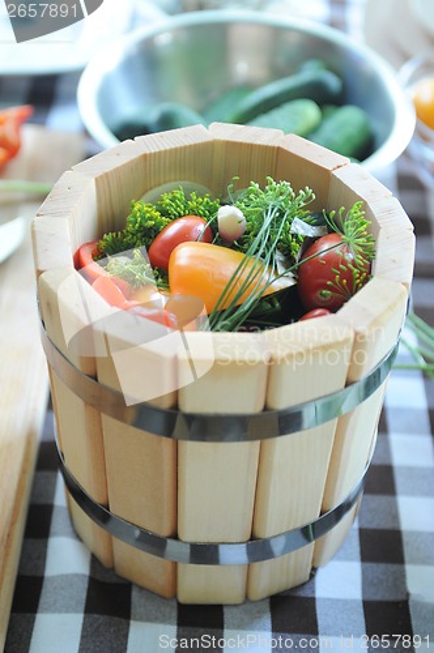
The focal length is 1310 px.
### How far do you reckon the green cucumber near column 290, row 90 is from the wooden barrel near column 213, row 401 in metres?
Best guess: 0.524 metres.

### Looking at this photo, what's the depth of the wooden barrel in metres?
The wooden barrel sits about 0.743 metres away.

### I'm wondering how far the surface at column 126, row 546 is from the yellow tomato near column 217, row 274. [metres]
The distance is about 0.207 metres.

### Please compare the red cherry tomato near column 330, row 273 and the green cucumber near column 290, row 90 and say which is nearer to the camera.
The red cherry tomato sits closer.

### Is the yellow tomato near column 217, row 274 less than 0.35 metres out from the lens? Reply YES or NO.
NO.

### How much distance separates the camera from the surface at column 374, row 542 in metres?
Around 0.946 metres.

